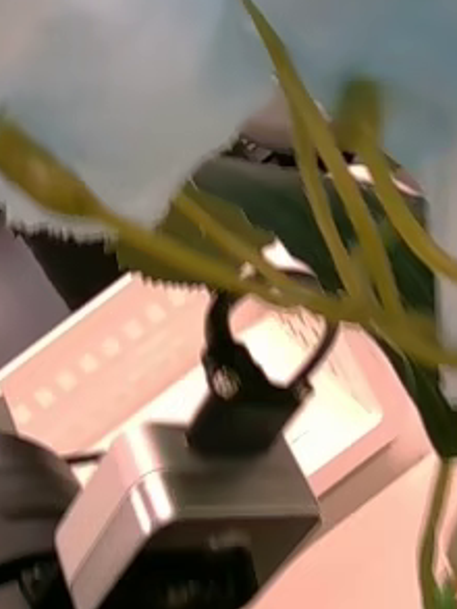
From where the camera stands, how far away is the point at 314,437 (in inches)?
23.85

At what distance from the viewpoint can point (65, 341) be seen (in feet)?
2.370

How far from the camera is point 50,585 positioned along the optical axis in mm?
190

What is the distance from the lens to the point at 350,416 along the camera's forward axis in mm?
598

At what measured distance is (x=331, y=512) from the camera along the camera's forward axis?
560 millimetres

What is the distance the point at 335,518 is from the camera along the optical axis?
0.553m

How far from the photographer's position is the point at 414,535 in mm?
509
